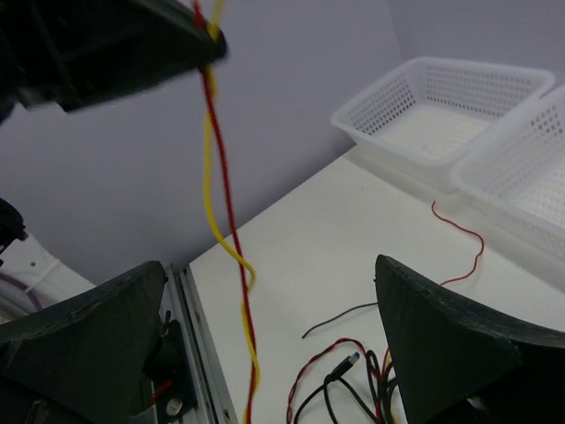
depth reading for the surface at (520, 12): 571mm
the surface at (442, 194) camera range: 648mm
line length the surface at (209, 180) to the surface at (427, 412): 754mm
